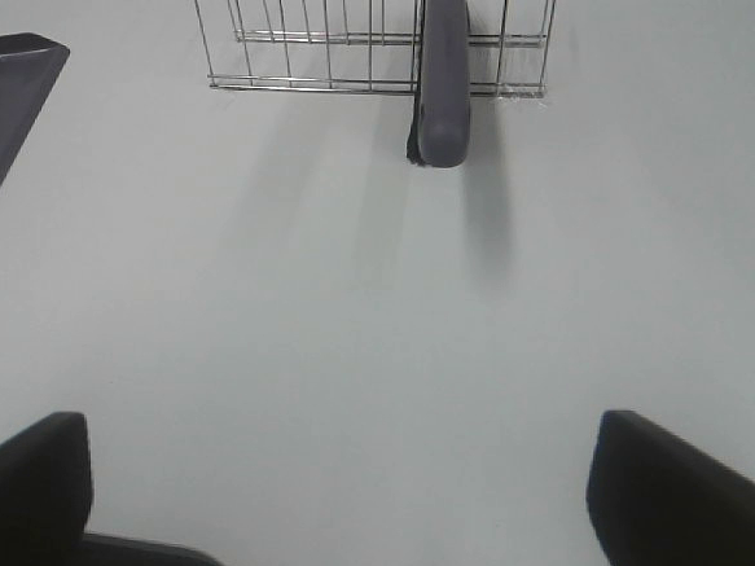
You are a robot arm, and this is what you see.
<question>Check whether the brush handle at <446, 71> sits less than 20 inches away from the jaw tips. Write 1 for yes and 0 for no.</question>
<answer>1</answer>
